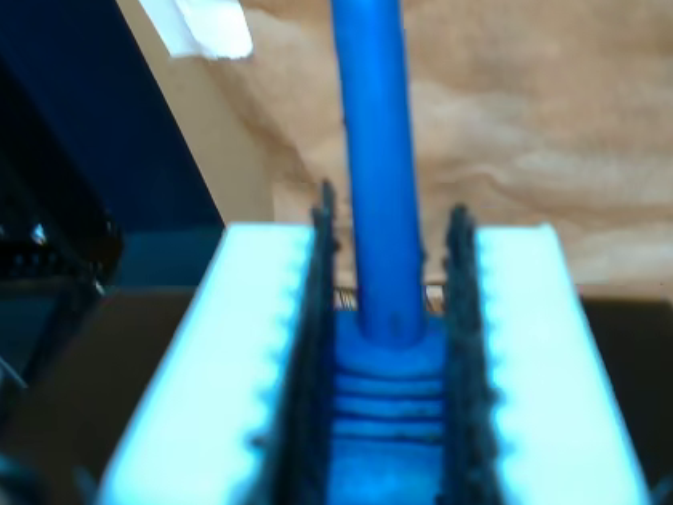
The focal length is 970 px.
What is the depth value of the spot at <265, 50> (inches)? 18 in
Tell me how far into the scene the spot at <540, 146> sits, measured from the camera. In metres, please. 0.50 m
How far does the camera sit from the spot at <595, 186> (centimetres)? 52 cm
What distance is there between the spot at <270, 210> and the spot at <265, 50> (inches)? 4 in
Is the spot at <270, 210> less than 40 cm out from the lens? no
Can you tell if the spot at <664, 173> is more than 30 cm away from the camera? yes
